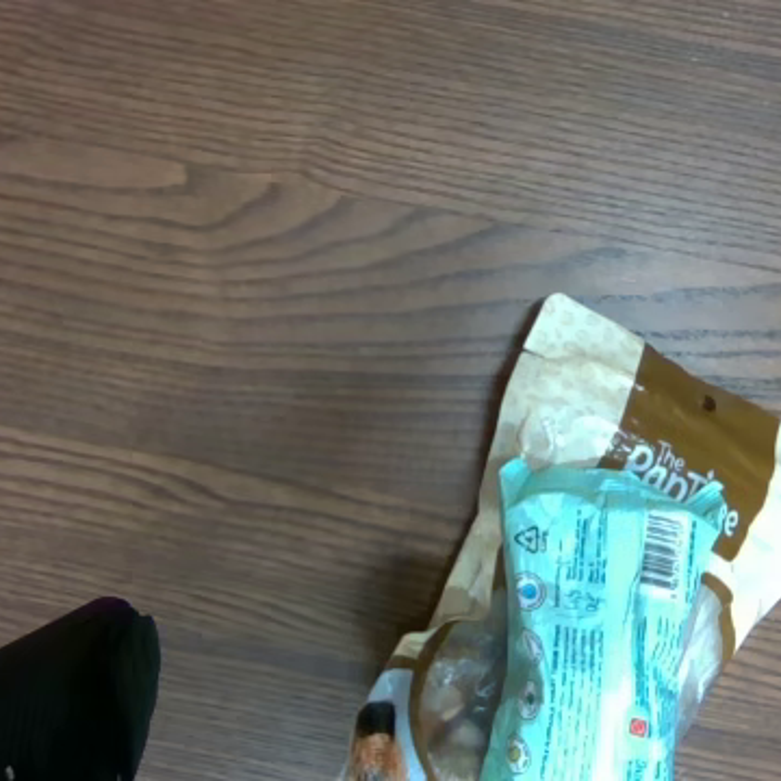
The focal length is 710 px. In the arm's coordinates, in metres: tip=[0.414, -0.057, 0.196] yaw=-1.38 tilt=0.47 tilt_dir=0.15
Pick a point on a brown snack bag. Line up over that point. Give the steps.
Brown snack bag: pixel (606, 408)
Where the gripper would land: (470, 479)
Error right in the picture ≈ 0.050 m
Error up in the picture ≈ 0.030 m
Picture right, in the arm's axes = (cos(yaw), sin(yaw)) = (cos(-1.38), sin(-1.38)) = (0.190, -0.982)
Picture up, in the arm's axes = (-sin(yaw), cos(yaw)) = (0.982, 0.190)
Move = error right × picture right + error up × picture up = 0.050 × (0.190, -0.982) + 0.030 × (0.982, 0.190) = (0.039, -0.043) m
New position = tip + move = (0.414, -0.057) + (0.039, -0.043) = (0.453, -0.100) m
Distance to move = √(0.039² + (-0.043)²) = 0.058 m
Lined up already (within 0.02 m)? 0.058 ≥ 0.02, so no
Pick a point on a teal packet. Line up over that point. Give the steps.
Teal packet: pixel (606, 543)
Where the gripper would land: (470, 479)
Error right in the picture ≈ 0.047 m
Error up in the picture ≈ -0.016 m
Picture right, in the arm's axes = (cos(yaw), sin(yaw)) = (cos(-1.38), sin(-1.38)) = (0.190, -0.982)
Picture up, in the arm's axes = (-sin(yaw), cos(yaw)) = (0.982, 0.190)
Move = error right × picture right + error up × picture up = 0.047 × (0.190, -0.982) + (-0.016) × (0.982, 0.190) = (-0.007, -0.049) m
New position = tip + move = (0.414, -0.057) + (-0.007, -0.049) = (0.407, -0.106) m
Distance to move = √((-0.007)² + (-0.049)²) = 0.049 m
Lined up already (within 0.02 m)? 0.049 ≥ 0.02, so no
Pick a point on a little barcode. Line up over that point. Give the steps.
Little barcode: pixel (664, 541)
Where the gripper would land: (470, 479)
Error right in the picture ≈ 0.066 m
Error up in the picture ≈ -0.015 m
Picture right, in the arm's axes = (cos(yaw), sin(yaw)) = (cos(-1.38), sin(-1.38)) = (0.190, -0.982)
Picture up, in the arm's axes = (-sin(yaw), cos(yaw)) = (0.982, 0.190)
Move = error right × picture right + error up × picture up = 0.066 × (0.190, -0.982) + (-0.015) × (0.982, 0.190) = (-0.002, -0.068) m
New position = tip + move = (0.414, -0.057) + (-0.002, -0.068) = (0.412, -0.125) m
Distance to move = √((-0.002)² + (-0.068)²) = 0.068 m
Lined up already (within 0.02 m)? 0.068 ≥ 0.02, so no
